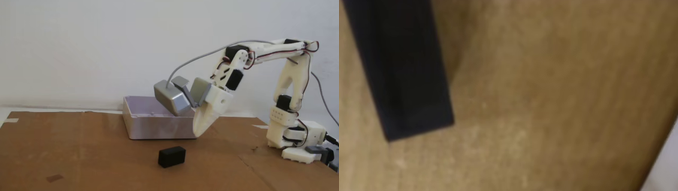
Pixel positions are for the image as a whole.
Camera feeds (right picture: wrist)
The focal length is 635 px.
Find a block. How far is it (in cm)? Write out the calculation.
Position in the image: (398, 63)
Edge pixels: (363, 70), (440, 49)
Size in the image = √((440 - 363)² + (70 - 49)²) = 80 px
True size ≈ 1.5 cm
Depth = focal length × true size / size in the image = 635 × 1.5 / 80 = 11.9 cm
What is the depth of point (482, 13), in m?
0.133
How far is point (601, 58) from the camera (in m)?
0.136
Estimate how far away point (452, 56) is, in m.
0.137
